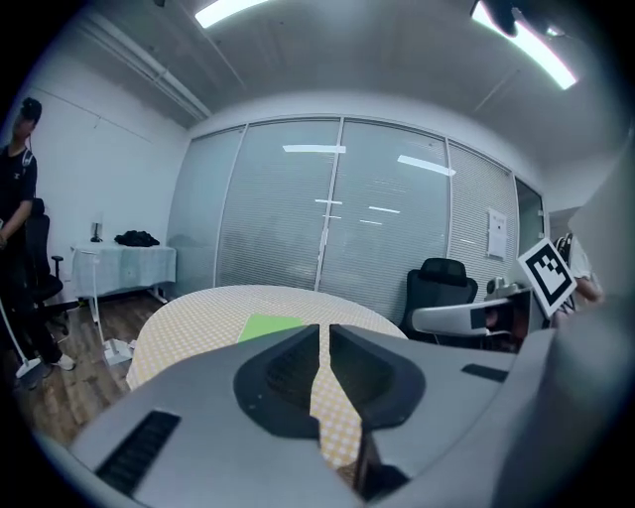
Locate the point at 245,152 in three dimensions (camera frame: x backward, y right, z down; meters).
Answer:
(-1.345, -0.800, -1.095)

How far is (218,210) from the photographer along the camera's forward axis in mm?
1384

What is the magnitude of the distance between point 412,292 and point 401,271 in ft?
0.67

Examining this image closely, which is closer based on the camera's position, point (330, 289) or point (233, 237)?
point (330, 289)

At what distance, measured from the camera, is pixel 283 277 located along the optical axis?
128.4 centimetres

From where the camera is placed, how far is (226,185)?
137.0 cm

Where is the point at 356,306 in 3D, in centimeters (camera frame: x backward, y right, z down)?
(-84.8, 22.1, 31.5)

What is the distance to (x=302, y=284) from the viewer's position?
1.26m

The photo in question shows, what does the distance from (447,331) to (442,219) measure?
1426 millimetres

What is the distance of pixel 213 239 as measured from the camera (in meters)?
1.39

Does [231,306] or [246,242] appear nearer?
[231,306]

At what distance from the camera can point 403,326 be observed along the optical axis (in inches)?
38.11

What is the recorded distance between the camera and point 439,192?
1.09 meters

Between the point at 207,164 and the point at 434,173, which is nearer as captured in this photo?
the point at 434,173

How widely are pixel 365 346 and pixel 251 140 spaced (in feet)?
6.47

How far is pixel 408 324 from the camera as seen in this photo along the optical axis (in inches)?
36.63

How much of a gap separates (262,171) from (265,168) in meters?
0.04
